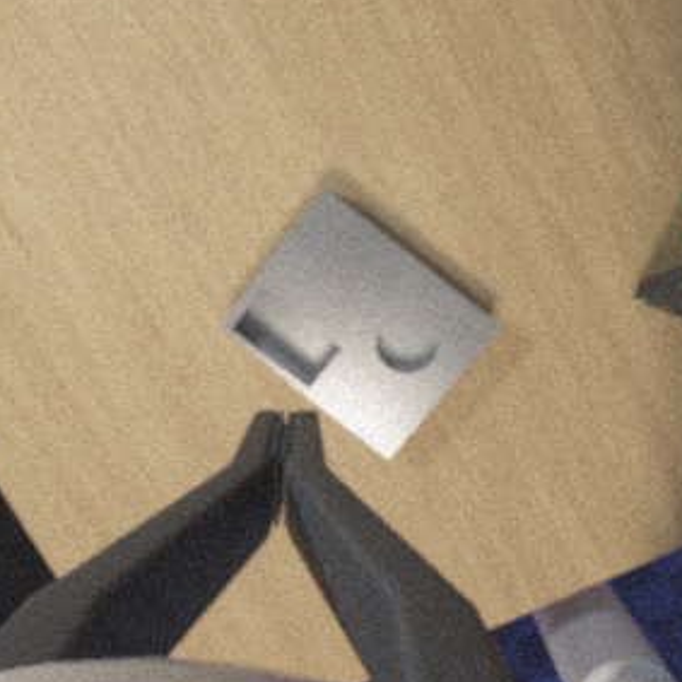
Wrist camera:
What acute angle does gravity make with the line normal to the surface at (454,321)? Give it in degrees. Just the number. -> 0
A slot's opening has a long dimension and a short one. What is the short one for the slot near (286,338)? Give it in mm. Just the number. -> 44
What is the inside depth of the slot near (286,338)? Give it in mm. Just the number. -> 30
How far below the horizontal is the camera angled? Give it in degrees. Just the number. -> 78
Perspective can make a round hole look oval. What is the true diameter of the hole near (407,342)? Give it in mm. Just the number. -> 50
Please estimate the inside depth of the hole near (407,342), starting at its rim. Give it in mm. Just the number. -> 18
